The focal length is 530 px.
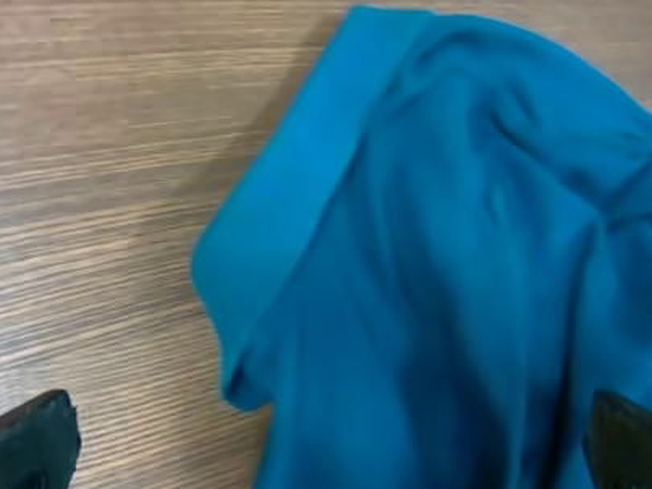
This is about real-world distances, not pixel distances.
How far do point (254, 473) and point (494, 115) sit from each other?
20.4 centimetres

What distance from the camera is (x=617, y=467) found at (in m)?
0.09

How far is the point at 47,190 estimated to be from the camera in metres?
0.20

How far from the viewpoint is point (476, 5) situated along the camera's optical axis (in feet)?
0.98

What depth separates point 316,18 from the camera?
0.26 meters

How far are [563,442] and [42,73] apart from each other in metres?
0.27

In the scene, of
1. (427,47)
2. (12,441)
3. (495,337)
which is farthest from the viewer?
(427,47)

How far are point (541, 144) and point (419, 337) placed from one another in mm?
126

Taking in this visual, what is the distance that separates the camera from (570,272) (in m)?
0.26

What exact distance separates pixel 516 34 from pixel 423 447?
216 mm

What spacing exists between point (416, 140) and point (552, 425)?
0.475 ft

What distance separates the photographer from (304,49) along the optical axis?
0.25 m

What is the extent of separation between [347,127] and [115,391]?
0.14 m

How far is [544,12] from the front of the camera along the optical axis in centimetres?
32.0

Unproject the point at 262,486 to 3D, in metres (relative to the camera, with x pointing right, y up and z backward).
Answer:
(-0.023, -0.087, -0.191)

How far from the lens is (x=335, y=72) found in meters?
0.24

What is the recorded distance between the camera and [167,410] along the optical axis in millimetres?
191

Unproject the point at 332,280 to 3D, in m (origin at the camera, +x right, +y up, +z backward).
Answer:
(0.003, -0.015, -0.222)

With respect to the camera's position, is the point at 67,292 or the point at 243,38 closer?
the point at 67,292

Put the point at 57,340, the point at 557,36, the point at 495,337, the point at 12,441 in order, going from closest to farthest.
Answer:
the point at 12,441 < the point at 57,340 < the point at 495,337 < the point at 557,36

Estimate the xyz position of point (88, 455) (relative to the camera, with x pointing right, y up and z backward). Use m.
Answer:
(-0.080, -0.071, -0.179)

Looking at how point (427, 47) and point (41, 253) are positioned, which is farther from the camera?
point (427, 47)

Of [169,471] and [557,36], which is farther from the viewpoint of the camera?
[557,36]
